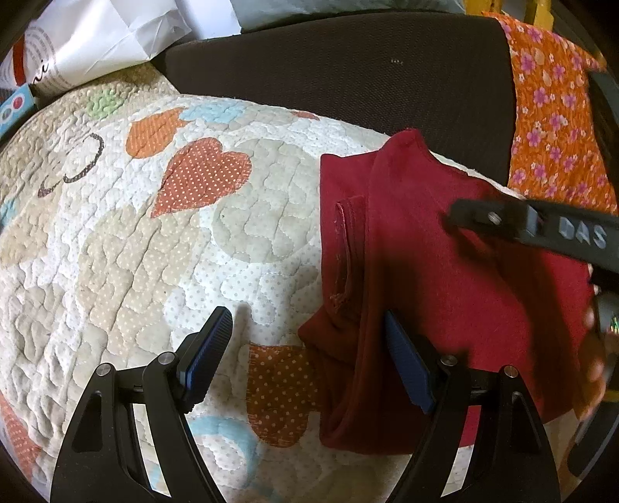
> What's the depth to the surface at <406, 243>?
0.124 m.
> Where in the image can you see the heart-patterned quilt?
<163, 240>
> Tell me: the cream quilt at pixel <116, 252> or the surface at <418, 76>, which is nearer the camera?
The cream quilt at pixel <116, 252>.
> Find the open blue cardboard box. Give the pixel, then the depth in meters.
No open blue cardboard box visible.
